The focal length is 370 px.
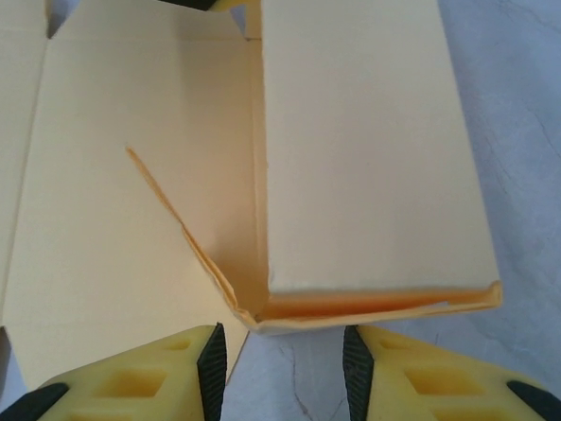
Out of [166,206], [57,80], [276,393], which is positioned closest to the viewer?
[276,393]

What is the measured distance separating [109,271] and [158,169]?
0.166ft

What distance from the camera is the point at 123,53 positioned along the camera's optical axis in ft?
0.64

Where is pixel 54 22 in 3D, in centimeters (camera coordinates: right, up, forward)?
(-12.4, 10.3, 19.9)

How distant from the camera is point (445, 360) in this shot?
0.231ft

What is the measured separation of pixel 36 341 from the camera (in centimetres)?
15.0

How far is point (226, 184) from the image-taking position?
17.3 centimetres

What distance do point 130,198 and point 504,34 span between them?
0.22 meters

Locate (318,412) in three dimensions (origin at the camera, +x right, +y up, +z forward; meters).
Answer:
(0.015, -0.078, 0.145)

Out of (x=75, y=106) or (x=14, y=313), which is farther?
(x=75, y=106)

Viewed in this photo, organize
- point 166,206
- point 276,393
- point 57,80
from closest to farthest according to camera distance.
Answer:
point 276,393 < point 166,206 < point 57,80

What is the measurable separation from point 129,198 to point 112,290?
0.137ft

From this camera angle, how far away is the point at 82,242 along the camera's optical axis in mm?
163

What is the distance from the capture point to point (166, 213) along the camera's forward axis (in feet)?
0.55

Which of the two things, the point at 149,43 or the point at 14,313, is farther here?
the point at 149,43

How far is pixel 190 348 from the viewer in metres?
0.08

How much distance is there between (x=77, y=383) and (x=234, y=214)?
10.9 centimetres

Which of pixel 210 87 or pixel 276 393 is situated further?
pixel 210 87

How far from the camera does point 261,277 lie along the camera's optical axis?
16.0 centimetres

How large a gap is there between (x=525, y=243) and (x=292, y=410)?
126mm

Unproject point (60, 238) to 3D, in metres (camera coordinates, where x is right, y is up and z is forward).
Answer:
(-0.097, -0.012, 0.163)

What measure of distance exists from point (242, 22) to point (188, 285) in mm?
144

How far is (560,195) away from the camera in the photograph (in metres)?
0.18
